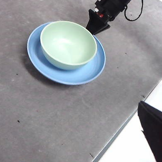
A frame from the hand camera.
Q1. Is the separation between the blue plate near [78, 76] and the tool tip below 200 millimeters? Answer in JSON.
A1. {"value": false}

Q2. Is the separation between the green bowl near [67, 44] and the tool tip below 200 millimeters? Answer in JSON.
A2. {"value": false}

